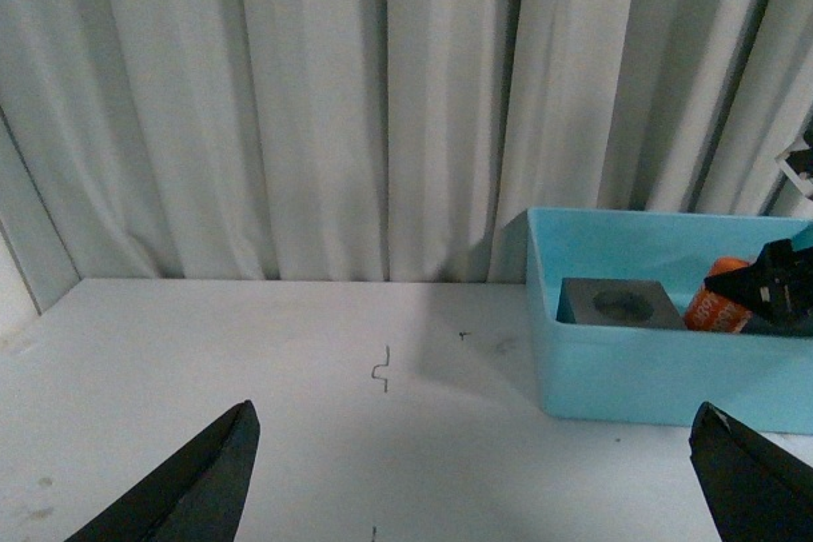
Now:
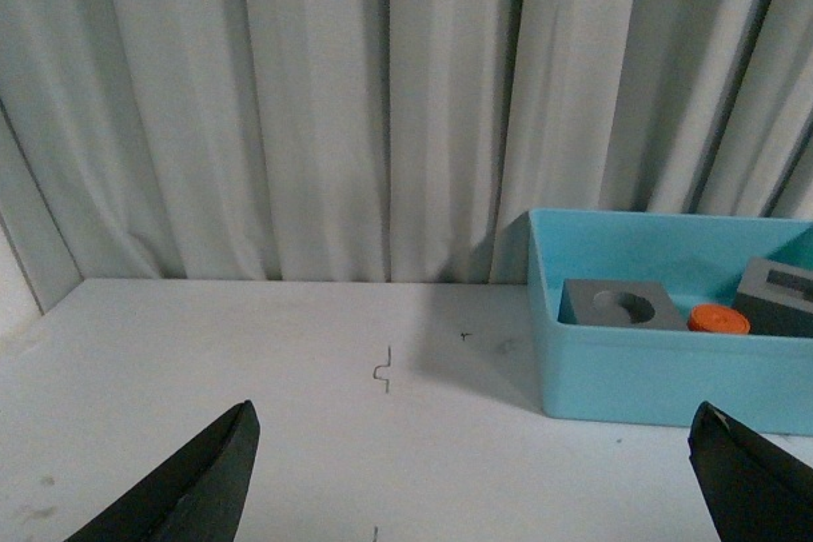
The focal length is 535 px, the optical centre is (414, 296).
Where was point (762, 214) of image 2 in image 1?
[762, 212]
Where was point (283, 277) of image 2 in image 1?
[281, 276]
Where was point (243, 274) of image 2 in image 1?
[242, 273]
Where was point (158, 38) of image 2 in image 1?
[155, 37]
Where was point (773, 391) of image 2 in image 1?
[772, 390]
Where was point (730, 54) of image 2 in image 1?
[729, 52]
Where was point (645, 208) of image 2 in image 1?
[643, 207]
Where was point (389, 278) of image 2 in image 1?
[387, 277]
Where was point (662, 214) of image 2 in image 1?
[661, 212]
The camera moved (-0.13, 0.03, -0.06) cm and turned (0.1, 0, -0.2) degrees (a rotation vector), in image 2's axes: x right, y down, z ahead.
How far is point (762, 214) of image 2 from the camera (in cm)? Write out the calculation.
Same point in image 1: (762, 212)
Lens distortion: small
Without the rotation = (762, 212) rotated by (-0.1, 0, 0.2) degrees = (762, 214)
Shift in x = 762 - 762 = 0 px, too small to triangulate
Depth ≈ 60.0 cm
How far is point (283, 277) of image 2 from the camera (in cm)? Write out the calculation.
Same point in image 1: (281, 276)
Lens distortion: small
Without the rotation = (281, 276) rotated by (-0.1, 0, 0.2) degrees = (281, 276)
Shift in x = 281 - 283 = -2 px, too small to triangulate
Depth ≈ 65.5 cm
